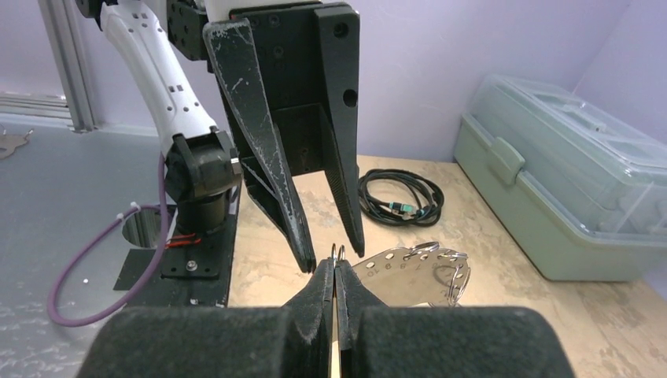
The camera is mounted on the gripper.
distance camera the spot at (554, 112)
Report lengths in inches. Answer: 22.6 inches
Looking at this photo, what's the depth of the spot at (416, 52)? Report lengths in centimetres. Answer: 69.3 centimetres
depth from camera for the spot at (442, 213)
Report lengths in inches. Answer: 25.7 inches
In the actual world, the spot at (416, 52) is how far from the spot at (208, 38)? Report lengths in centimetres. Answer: 62.3 centimetres
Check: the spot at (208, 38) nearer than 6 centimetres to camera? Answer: no
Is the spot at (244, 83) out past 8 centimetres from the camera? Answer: yes
